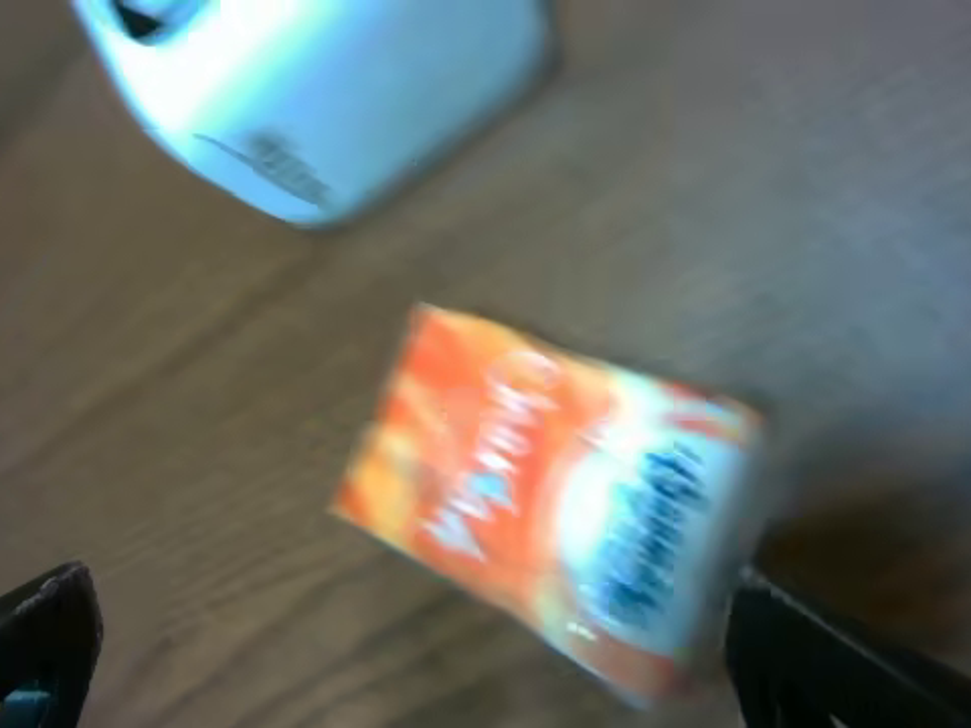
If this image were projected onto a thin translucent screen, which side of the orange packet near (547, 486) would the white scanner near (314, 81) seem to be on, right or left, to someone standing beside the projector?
Left

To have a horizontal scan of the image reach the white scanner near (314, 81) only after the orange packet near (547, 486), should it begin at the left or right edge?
Right

